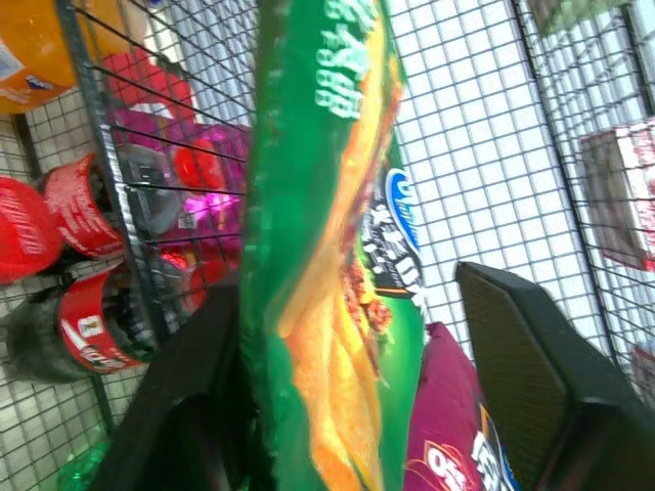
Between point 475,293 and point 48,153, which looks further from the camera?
point 48,153

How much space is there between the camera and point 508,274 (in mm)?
88

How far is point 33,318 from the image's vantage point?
0.226m

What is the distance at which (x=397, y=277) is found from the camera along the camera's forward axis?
0.144 metres

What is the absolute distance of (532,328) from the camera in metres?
0.069

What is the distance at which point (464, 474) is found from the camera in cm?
14.1

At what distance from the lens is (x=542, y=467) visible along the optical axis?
0.213ft

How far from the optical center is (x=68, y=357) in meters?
0.222

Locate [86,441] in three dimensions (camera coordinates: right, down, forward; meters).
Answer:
(-0.164, 0.136, 0.275)

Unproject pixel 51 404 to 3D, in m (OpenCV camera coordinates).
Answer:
(-0.178, 0.104, 0.261)

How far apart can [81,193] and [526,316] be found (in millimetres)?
215

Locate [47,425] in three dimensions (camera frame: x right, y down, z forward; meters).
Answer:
(-0.177, 0.115, 0.255)

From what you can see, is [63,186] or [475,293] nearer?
[475,293]

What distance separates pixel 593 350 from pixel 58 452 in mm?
309

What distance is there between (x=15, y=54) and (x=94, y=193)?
0.101 metres

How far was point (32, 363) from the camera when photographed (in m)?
0.233

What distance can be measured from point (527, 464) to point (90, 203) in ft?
0.715

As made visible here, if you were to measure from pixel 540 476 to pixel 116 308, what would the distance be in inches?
7.82

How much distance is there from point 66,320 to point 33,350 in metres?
0.038

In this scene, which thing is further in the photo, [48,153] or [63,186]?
[48,153]

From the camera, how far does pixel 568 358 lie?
6.3 centimetres

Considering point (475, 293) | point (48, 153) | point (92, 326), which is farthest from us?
point (48, 153)

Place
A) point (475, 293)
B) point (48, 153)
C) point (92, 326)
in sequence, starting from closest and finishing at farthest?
point (475, 293), point (92, 326), point (48, 153)
